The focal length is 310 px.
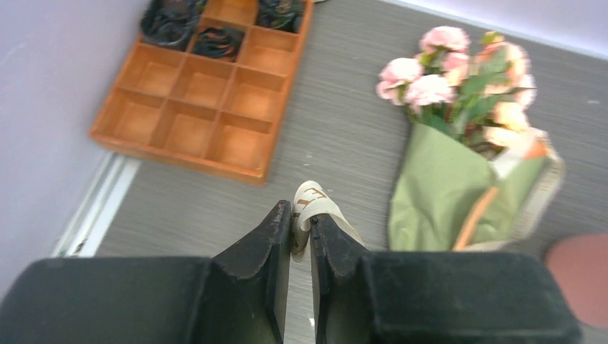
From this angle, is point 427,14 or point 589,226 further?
point 427,14

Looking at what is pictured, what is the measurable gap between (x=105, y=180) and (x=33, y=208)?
9.3cm

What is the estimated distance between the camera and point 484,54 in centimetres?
46.2

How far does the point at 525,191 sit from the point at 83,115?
2.149ft

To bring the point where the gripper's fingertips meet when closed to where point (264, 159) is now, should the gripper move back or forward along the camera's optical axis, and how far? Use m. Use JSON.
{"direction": "forward", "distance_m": 0.293}

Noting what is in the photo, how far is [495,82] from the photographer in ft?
1.512

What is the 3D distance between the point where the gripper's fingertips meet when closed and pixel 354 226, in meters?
0.328

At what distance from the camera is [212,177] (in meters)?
0.480

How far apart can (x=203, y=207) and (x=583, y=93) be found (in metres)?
0.695

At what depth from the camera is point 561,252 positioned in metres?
0.429

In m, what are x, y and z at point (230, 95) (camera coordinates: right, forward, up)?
(-0.116, 0.490, 0.124)

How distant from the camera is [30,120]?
0.378m

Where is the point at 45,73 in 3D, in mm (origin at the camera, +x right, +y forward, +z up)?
(-320, 379, 125)

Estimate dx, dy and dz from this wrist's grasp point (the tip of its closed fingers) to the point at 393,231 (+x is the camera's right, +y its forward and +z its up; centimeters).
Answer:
(13.1, 29.0, -6.3)

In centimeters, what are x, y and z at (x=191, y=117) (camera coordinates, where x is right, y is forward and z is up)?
(-18.3, 50.4, 9.2)

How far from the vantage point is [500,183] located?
16.48 inches

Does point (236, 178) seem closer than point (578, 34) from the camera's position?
Yes

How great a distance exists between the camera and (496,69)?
44.8 centimetres

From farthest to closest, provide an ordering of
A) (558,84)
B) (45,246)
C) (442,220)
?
(558,84) → (45,246) → (442,220)

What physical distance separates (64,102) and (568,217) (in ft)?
2.495

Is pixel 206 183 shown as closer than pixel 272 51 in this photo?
Yes

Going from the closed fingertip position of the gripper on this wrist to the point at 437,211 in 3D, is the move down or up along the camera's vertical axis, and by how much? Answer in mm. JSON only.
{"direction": "down", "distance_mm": 33}

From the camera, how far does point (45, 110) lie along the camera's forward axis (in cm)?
39.3

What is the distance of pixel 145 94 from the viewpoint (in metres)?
0.470

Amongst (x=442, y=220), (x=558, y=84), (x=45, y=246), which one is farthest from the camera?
(x=558, y=84)

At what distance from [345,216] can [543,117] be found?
39.9cm

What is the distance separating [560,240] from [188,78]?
0.637 meters
